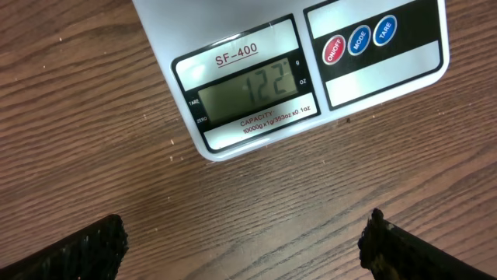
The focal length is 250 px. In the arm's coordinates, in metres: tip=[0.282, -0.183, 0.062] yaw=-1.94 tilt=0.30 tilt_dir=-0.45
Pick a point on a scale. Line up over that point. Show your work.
Scale: at (232, 28)
Going straight down, the gripper lands at: (245, 175)
Error right in the image ≈ -0.008 m
Error up in the image ≈ 0.085 m
Image right, in the arm's axes = (cos(yaw), sin(yaw)) = (cos(-1.94), sin(-1.94)) = (-0.361, -0.933)
Image up, in the arm's axes = (-sin(yaw), cos(yaw)) = (0.933, -0.361)
Move = error right × image right + error up × image up = -0.008 × (-0.361, -0.933) + 0.085 × (0.933, -0.361) = (0.082, -0.023) m
New position = tip + move = (0.282, -0.183) + (0.082, -0.023) = (0.364, -0.206) m
Length of the move = √(0.082² + (-0.023)²) = 0.085 m
Lined up already (within 0.02 m)? 0.085 ≥ 0.02, so no
